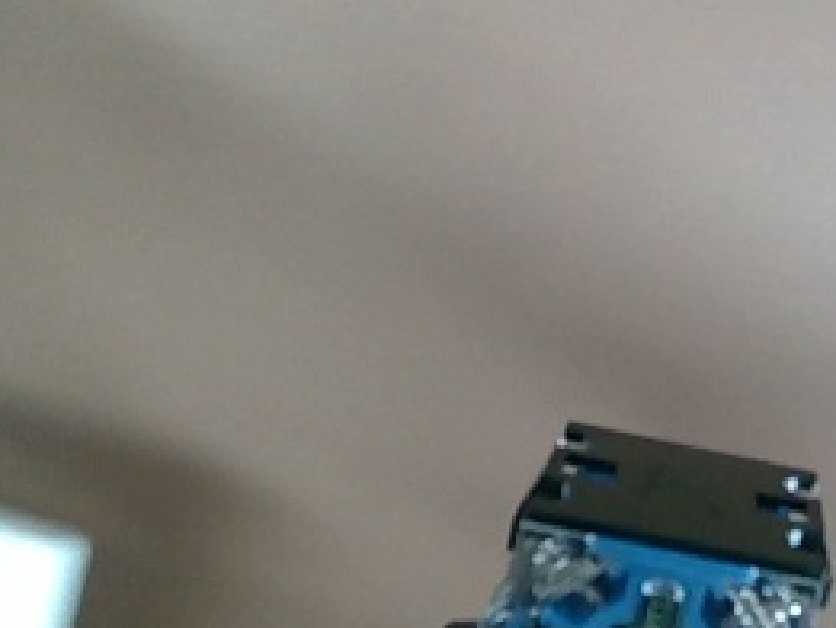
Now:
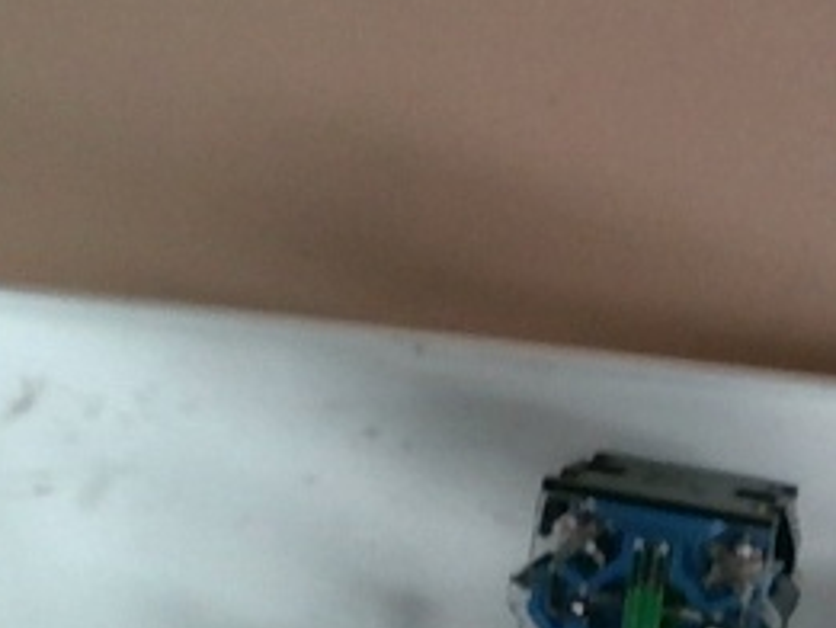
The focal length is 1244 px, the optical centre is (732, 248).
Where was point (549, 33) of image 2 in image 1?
out of view
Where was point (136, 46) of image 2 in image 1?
out of view
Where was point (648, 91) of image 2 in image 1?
out of view
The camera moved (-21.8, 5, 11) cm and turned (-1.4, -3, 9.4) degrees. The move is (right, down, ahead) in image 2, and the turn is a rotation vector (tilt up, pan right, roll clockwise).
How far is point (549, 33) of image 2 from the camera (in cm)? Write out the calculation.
Match in image 1: out of view, so can't triangulate
Depth ≈ 34.0 cm
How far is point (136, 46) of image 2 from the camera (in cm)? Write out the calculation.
Match in image 1: out of view, so can't triangulate
Depth ≈ 35.9 cm
